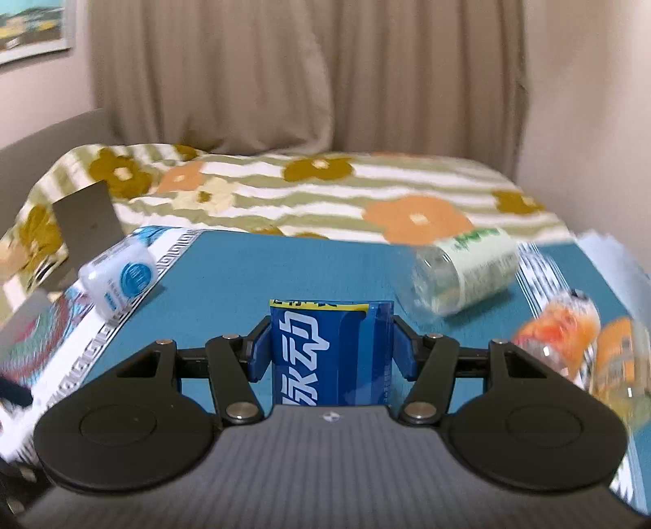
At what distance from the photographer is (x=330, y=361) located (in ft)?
0.354

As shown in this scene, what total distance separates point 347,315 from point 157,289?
0.855 ft

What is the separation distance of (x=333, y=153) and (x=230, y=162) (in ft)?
1.380

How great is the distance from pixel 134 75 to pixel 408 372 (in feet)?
5.808

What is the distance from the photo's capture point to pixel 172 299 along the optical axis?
27.5cm

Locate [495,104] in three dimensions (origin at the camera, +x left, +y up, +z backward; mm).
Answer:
(-781, 682, -1154)

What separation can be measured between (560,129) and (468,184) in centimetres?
45.8

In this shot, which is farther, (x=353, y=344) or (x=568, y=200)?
(x=568, y=200)

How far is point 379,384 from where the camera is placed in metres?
0.112

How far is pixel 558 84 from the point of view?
76.1cm

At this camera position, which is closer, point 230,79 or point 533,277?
point 533,277

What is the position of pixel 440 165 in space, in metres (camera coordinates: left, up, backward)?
(-0.427, 0.326, -1.088)

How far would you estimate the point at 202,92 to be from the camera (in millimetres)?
1255

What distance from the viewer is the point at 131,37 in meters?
1.025

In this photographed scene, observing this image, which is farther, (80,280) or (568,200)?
(568,200)

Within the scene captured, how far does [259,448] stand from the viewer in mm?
45

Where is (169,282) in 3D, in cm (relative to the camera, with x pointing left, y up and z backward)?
(17.4, -3.5, -29.8)

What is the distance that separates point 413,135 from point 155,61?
1358 millimetres

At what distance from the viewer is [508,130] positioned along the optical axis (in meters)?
1.150

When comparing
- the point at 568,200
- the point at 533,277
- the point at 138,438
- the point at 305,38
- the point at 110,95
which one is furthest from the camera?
the point at 110,95

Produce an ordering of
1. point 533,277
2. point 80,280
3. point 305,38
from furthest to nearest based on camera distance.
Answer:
point 305,38, point 533,277, point 80,280

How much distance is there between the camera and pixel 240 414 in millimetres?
55

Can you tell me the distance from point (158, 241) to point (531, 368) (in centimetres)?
41.9
